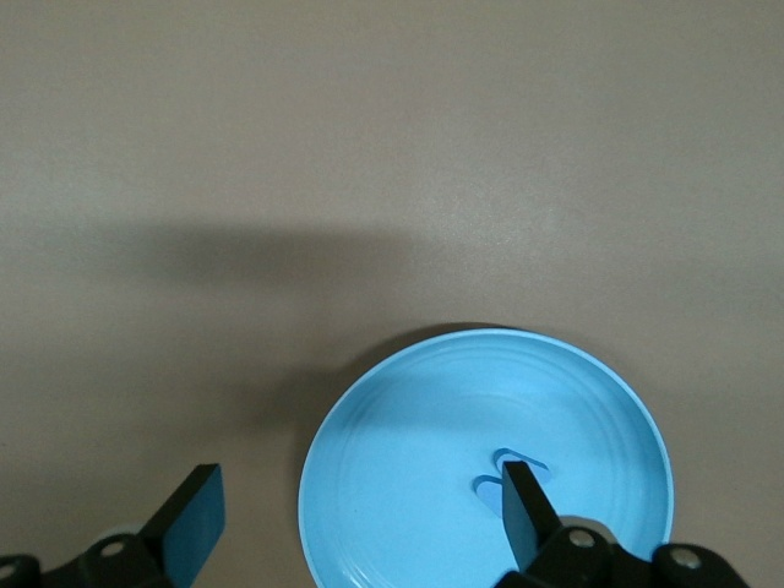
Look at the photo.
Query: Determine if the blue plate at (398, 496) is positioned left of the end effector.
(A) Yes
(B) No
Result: (B) No
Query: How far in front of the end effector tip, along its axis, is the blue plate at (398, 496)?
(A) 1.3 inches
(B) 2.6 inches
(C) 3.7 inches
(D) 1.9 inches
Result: (C) 3.7 inches
